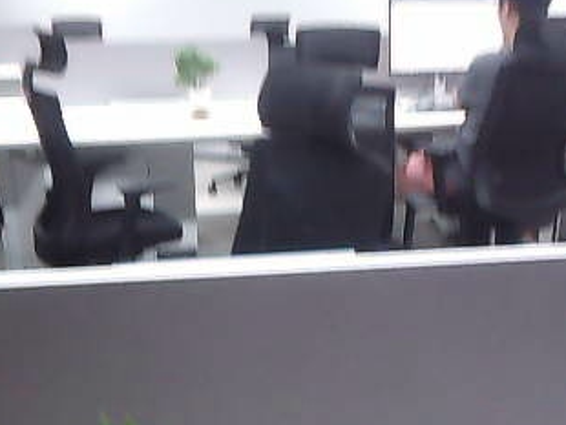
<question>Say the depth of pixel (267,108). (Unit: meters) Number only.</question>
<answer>1.89</answer>
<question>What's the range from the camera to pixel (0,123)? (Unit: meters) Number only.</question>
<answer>3.64</answer>
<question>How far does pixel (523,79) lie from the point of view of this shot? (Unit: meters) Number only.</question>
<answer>3.45</answer>
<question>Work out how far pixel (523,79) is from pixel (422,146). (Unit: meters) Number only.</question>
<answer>0.56</answer>
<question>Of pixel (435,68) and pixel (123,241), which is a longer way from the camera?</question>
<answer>pixel (435,68)</answer>
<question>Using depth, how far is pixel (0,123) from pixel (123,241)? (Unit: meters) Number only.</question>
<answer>0.88</answer>
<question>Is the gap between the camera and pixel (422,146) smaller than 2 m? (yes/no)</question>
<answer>No</answer>
